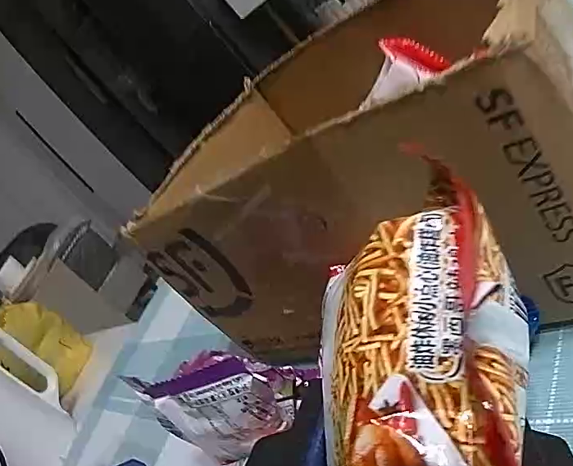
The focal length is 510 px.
Q: which one closer to camera, point <261, 185> or point <34, 401>? Return JSON.
A: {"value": "point <261, 185>"}
Q: which one closer to camera, point <145, 297> or point <79, 337>? Return JSON.
A: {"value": "point <79, 337>"}
Q: which one closer to camera, point <360, 139> or point <202, 45>? Return JSON.
A: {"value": "point <360, 139>"}
Q: How far away does point <385, 173> sit from the point where this was shot in inches? Return JSON.
A: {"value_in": 5.7}
